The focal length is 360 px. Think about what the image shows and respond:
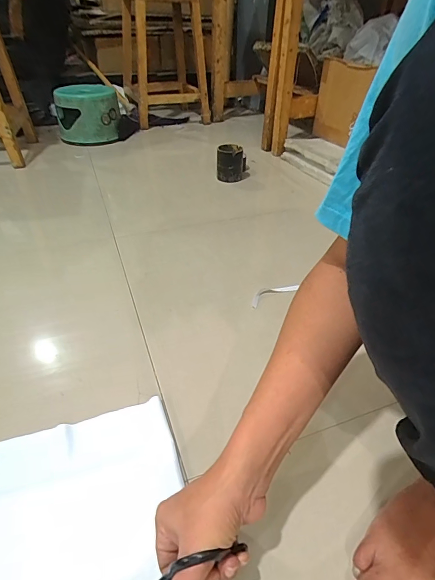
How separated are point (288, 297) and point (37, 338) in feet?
2.093

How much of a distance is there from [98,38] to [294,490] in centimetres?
173.6

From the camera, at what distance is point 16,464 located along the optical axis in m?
0.432

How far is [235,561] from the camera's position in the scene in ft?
1.040

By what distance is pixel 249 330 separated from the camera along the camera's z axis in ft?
2.050

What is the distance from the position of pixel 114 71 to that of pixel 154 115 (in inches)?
10.47

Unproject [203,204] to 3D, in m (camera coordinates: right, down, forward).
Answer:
(-0.040, -0.241, 1.016)

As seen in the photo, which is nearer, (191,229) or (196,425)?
(196,425)

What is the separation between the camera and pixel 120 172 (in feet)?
3.971

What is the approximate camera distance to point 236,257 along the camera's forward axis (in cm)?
81.8

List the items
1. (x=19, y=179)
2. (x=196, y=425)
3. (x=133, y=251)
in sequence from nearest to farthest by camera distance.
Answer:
(x=196, y=425)
(x=133, y=251)
(x=19, y=179)

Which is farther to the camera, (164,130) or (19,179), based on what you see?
(164,130)

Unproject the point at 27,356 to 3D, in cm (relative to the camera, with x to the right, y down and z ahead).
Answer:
(-47.9, 16.7, 90.3)

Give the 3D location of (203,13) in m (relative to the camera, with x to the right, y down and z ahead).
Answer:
(-0.060, -1.209, 1.571)

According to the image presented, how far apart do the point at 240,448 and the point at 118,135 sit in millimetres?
1340

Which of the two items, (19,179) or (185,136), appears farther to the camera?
(185,136)

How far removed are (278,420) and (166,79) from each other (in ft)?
5.736

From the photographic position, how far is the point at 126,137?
55.74 inches

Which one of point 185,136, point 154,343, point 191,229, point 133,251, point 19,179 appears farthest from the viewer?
point 185,136

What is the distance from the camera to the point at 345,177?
31.4 cm

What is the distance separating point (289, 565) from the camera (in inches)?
14.36

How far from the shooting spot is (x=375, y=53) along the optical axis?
111.3cm

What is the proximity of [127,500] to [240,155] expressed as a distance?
0.992 m
